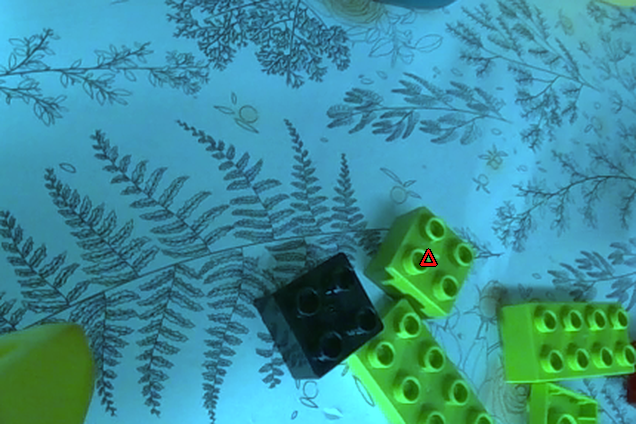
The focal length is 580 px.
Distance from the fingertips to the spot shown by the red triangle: 12.7 centimeters.
